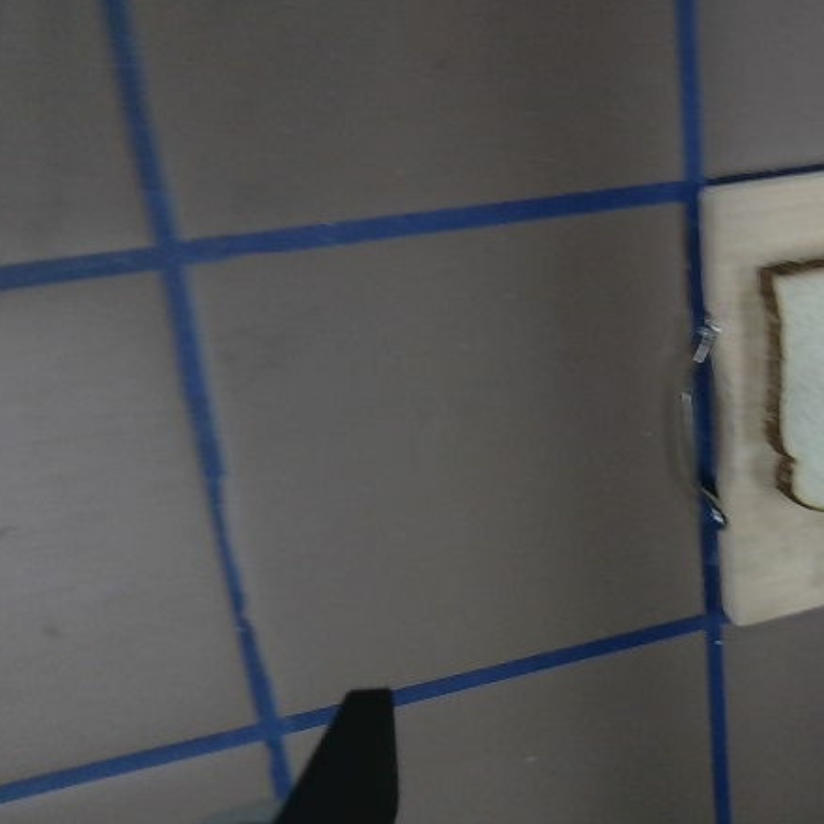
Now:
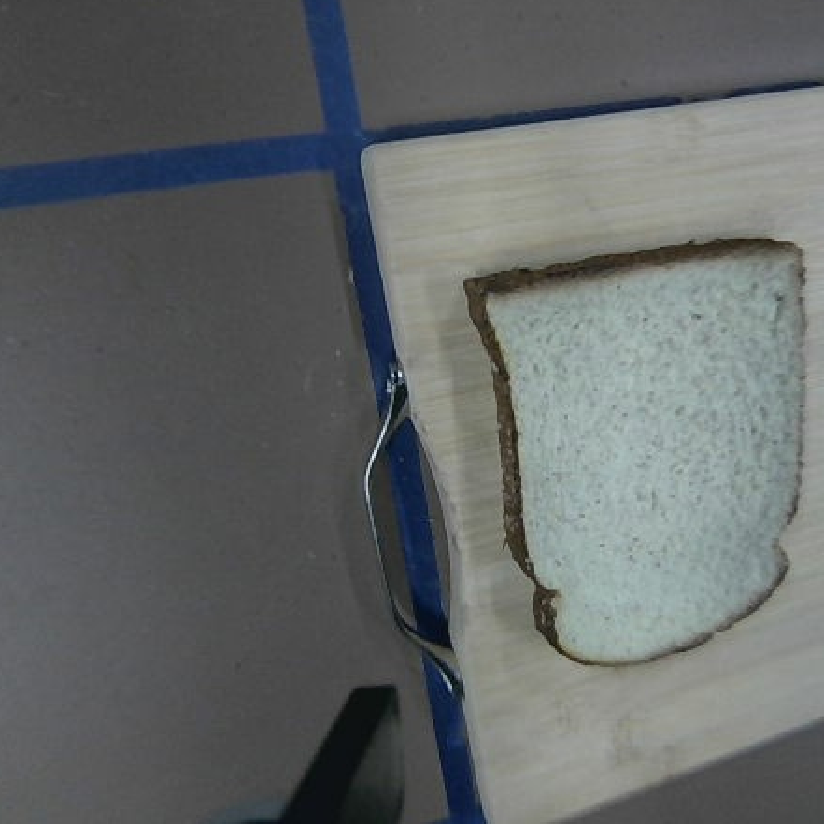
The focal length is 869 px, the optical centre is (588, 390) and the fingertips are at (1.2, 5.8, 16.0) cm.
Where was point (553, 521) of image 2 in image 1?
[797, 415]
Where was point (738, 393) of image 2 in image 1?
out of view
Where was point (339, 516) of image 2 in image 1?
[662, 411]
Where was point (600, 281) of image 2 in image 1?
out of view
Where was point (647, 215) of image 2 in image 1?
out of view
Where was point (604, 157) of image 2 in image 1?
out of view
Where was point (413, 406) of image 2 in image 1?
[719, 343]
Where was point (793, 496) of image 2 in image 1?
out of view
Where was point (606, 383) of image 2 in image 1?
out of view
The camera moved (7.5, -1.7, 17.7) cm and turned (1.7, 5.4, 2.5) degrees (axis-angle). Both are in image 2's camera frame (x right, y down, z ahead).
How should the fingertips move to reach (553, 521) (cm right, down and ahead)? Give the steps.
In image 1: (797, 415)
Lens distortion: small
With the camera's turn undone = (797, 415) rotated by (-1.7, -5.4, -2.5) degrees = (714, 433)
Shift in x = 714 − 553 = 161 px
Pixels from centre = 714 − 588 = 126 px
Depth = (focal length × move right − pixels from centre × move ahead) ÷ shift = (869 × 7.5 − 126 × 17.7) ÷ 161 = (6517.5 − 2230.2) ÷ 161 = 4287.3 ÷ 161 = 26.6 cm
Right of the camera = (x − centre x) × depth ÷ focal length = (553 − 588) × 26.6 ÷ 869 = -1.1 cm
Down from the camera = (y − centre y) × depth ÷ focal length = (521 − 390) × 26.6 ÷ 869 = 4.0 cm
Offset = (right, down, depth) − fingertips = (-1.1, 4.0, 26.6) − (1.2, 5.8, 16.0) = (-2.3, -1.8, 10.6) cm
Is that point where the fingertips would close? no
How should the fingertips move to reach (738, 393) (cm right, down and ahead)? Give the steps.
In image 1: out of view, so can't triangulate
Estimated depth ≈ 27.8 cm
Right of the camera = (x − centre x) × depth ÷ focal length = (738 − 588) × 27.8 ÷ 869 = 4.8 cm
Down from the camera = (y − centre y) × depth ÷ focal length = (393 − 390) × 27.8 ÷ 869 = 0.1 cm
Offset = (right, down, depth) − fingertips = (4.8, 0.1, 27.8) − (1.2, 5.8, 16.0) = (3.6, -5.7, 11.8) cm
Is that point where the fingertips would close? no
